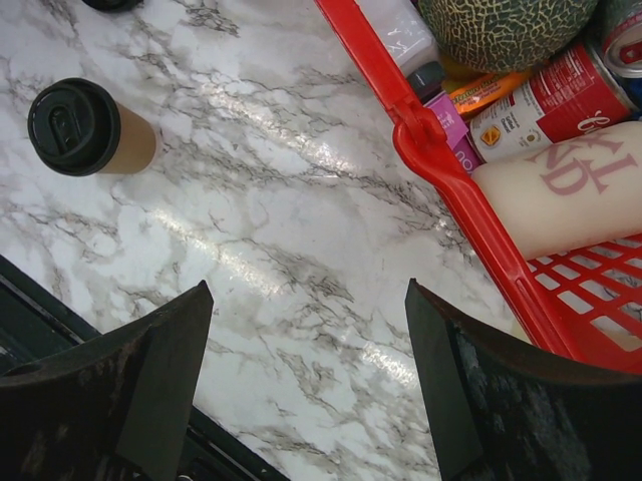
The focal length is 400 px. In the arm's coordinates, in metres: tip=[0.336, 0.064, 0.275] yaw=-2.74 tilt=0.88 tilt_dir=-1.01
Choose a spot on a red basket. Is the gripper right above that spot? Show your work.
Red basket: at (446, 195)
Spot straight below the gripper: (366, 259)
Error right in the picture ≈ 0.053 m
Error up in the picture ≈ 0.038 m
Picture right, in the arm's axes = (cos(yaw), sin(yaw)) = (cos(-2.74), sin(-2.74)) = (-0.920, -0.391)
Picture up, in the arm's axes = (-sin(yaw), cos(yaw)) = (0.391, -0.920)
Move = error right * picture right + error up * picture up = 0.053 * (-0.920, -0.391) + 0.038 * (0.391, -0.920) = (-0.034, -0.056) m
Goal = tip + move = (0.336, 0.064) + (-0.034, -0.056) = (0.302, 0.008) m
Distance to move = sqrt((-0.034)^2 + (-0.056)^2) = 0.066 m
Lined up (within 0.02 m)? 0.066 >= 0.02, so no
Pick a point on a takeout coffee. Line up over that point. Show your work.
Takeout coffee: at (98, 128)
Spot straight below the gripper: (366, 259)
Error right in the picture ≈ -0.224 m
Error up in the picture ≈ 0.120 m
Picture right, in the arm's axes = (cos(yaw), sin(yaw)) = (cos(-2.74), sin(-2.74)) = (-0.920, -0.391)
Picture up, in the arm's axes = (-sin(yaw), cos(yaw)) = (0.391, -0.920)
Move = error right * picture right + error up * picture up = -0.224 * (-0.920, -0.391) + 0.120 * (0.391, -0.920) = (0.253, -0.023) m
Goal = tip + move = (0.336, 0.064) + (0.253, -0.023) = (0.589, 0.041) m
Distance to move = sqrt(0.253^2 + (-0.023)^2) = 0.254 m
Already lined up (within 0.02 m)? 0.254 >= 0.02, so no
